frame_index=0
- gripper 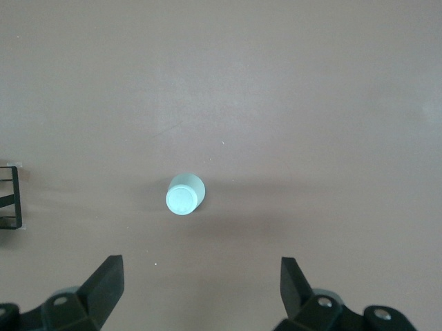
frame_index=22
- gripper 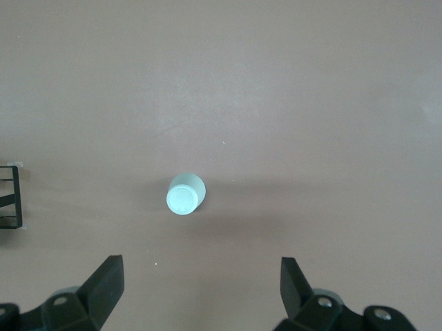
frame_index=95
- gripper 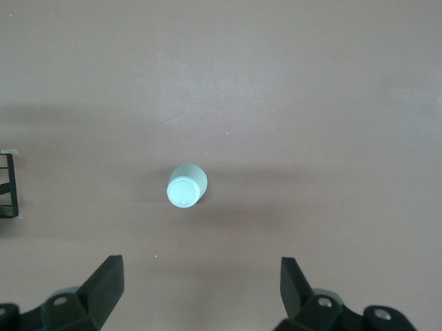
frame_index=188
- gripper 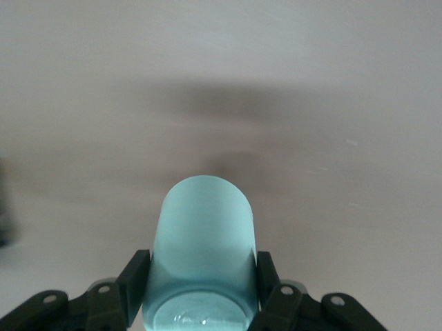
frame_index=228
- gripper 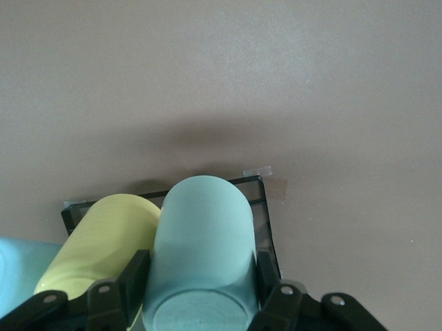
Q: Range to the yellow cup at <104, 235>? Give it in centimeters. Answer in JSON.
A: {"result_cm": 16.4}
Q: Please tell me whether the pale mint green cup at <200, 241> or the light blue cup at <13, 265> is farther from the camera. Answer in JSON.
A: {"result": "light blue cup"}
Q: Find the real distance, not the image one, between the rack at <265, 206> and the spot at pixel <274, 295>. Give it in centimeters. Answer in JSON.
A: {"result_cm": 18.8}
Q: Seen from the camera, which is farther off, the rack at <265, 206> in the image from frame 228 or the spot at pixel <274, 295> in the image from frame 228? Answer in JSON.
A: {"result": "rack at <265, 206> in the image from frame 228"}
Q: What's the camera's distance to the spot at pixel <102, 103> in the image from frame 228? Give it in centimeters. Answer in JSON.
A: {"result_cm": 27.4}
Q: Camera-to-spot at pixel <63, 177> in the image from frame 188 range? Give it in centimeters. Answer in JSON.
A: {"result_cm": 32.0}
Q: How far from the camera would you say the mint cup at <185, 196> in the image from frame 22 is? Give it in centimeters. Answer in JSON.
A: {"result_cm": 47.3}
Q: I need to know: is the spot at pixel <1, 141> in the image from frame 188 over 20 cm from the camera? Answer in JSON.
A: {"result": true}
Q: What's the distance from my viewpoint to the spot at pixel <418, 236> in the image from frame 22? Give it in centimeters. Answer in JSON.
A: {"result_cm": 57.7}
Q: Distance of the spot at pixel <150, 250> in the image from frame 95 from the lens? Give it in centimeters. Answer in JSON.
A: {"result_cm": 56.4}
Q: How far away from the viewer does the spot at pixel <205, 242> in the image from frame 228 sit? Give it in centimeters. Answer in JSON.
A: {"result_cm": 13.6}
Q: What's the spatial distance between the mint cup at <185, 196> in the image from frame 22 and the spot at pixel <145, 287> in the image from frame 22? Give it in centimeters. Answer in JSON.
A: {"result_cm": 26.2}
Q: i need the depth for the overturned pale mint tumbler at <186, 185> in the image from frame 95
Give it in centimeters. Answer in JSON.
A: {"result_cm": 45.2}
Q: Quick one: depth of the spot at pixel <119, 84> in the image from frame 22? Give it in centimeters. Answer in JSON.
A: {"result_cm": 53.2}
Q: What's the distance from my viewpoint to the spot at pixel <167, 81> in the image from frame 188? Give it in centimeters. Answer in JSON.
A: {"result_cm": 27.5}
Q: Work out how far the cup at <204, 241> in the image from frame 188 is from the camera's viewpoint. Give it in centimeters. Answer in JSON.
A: {"result_cm": 13.9}
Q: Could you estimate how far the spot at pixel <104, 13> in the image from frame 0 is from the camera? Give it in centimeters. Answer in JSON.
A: {"result_cm": 51.7}
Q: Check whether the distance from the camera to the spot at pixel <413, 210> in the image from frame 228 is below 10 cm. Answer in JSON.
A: {"result": false}
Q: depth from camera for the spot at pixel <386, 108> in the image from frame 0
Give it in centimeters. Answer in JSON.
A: {"result_cm": 54.4}
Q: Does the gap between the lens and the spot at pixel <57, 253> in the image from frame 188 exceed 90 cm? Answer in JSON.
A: {"result": false}
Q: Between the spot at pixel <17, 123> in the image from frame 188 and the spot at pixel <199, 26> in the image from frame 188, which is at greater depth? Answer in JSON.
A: {"result": "spot at pixel <17, 123> in the image from frame 188"}
